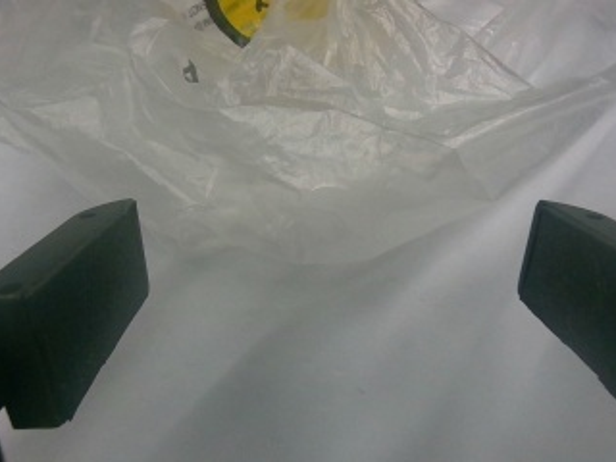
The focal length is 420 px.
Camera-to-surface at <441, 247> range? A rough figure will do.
146 millimetres
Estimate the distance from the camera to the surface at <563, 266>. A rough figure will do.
80 millimetres
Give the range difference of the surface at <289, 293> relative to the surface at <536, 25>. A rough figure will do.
-98 millimetres
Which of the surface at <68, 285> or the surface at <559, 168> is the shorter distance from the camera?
the surface at <68, 285>
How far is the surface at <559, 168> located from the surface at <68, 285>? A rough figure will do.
170 millimetres
